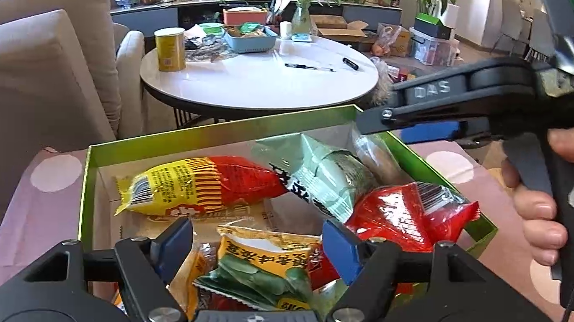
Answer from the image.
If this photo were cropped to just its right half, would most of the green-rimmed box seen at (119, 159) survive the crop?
no
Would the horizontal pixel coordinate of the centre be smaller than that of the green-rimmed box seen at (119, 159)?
no
